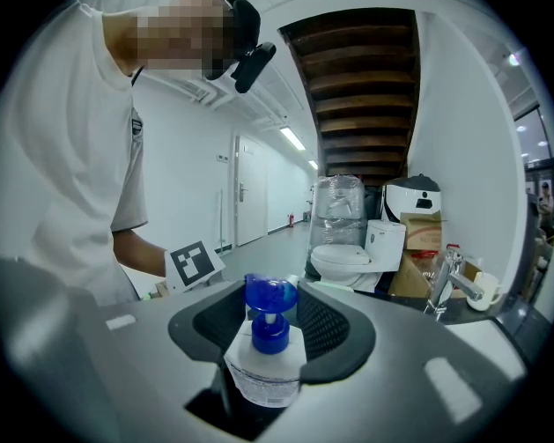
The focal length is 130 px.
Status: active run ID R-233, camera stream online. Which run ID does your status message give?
R-233

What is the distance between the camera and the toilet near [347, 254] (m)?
0.88 m.

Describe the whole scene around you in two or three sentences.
A white bottle with a blue pump top sits between the dark gripper jaws in the foreground, and a person in a white shirt stands on the left beside a black-and-white square marker. Behind them is a white-walled hallway with a door, and a white toilet sits near the underside of a wooden staircase. On the right there are a faucet, a white mug and some cardboard packaging.

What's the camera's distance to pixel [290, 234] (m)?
3.16 m.

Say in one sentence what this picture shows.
A wide-angle view from a gripper shows a blue-topped pump bottle between its jaws, with a person in a white shirt, a toilet and a wooden staircase in the background.

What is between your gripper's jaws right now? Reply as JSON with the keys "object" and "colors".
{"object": "pump bottle", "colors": ["white", "blue"]}

